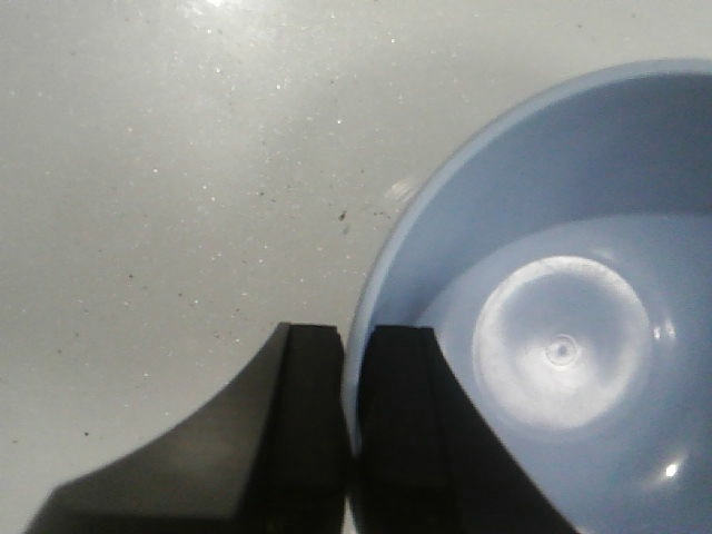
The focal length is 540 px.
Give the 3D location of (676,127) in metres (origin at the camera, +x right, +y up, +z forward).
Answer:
(0.071, 0.026, 0.123)

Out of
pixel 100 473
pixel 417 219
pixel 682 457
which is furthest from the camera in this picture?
pixel 682 457

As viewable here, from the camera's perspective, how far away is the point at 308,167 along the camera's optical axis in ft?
0.53

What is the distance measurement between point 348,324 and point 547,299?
0.191ft

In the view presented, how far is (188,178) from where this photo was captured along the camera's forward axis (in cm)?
15.9

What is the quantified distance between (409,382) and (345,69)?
10.1cm

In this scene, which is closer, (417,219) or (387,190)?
(417,219)

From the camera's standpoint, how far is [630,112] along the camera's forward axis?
0.12 metres

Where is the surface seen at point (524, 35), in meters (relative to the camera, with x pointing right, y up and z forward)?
(0.050, 0.062, 0.164)

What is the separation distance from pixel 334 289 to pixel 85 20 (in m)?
0.10

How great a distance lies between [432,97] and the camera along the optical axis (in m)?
0.16

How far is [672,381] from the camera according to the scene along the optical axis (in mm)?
157

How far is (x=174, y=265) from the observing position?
0.16 meters

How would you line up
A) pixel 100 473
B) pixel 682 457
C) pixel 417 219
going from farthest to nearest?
pixel 682 457, pixel 417 219, pixel 100 473

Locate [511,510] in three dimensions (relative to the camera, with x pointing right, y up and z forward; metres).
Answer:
(0.019, -0.033, 0.067)

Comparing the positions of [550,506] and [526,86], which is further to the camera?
[526,86]

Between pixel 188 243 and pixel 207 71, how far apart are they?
0.165 feet

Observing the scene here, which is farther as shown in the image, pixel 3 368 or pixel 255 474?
pixel 3 368

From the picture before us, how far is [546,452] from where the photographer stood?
0.16 m

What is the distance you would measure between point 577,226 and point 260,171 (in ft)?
0.30

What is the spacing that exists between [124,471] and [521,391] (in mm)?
120

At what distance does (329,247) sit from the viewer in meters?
0.16

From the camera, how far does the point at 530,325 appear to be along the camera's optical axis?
0.16 meters
